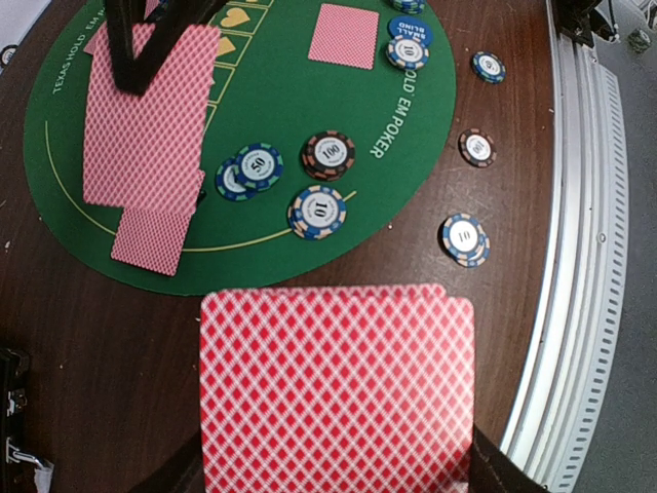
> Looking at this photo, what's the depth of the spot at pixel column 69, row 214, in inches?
10.0
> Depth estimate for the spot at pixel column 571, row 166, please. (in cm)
31.2
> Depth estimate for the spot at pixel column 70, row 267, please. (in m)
0.250
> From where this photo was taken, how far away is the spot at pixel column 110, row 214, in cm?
25.8
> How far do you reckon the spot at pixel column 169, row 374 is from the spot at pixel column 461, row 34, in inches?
17.9
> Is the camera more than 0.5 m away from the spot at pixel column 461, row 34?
no
